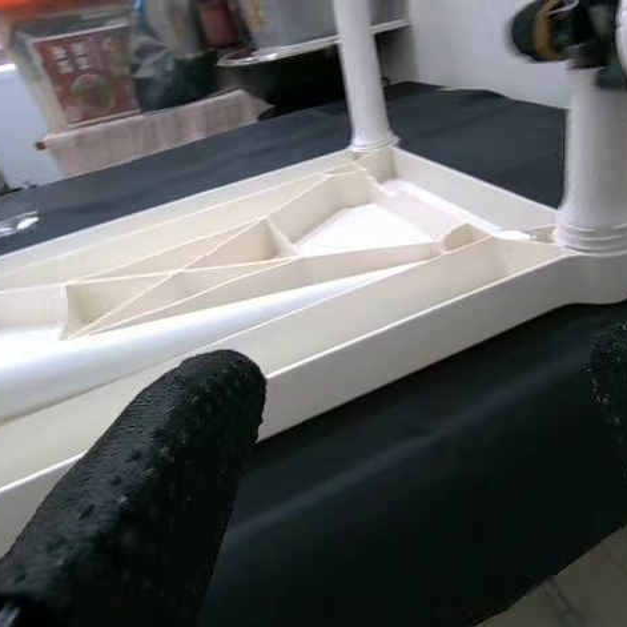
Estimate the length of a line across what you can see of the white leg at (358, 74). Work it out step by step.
True span ≈ 3.3 cm
Endpoints: (344, 76), (379, 72)
Apparent span = sqrt((379 - 344)^2 + (76 - 72)^2) = 35 px
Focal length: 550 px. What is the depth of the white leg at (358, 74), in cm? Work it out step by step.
Distance from the camera = focal length * true span / apparent span = 550 * 3.3 / 35 = 51.9 cm
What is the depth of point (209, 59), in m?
1.057
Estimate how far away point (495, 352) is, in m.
0.276
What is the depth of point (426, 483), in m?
0.220
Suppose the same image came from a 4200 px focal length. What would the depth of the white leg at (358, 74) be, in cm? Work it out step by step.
Distance from the camera = focal length * true span / apparent span = 4200 * 3.3 / 35 = 396.0 cm
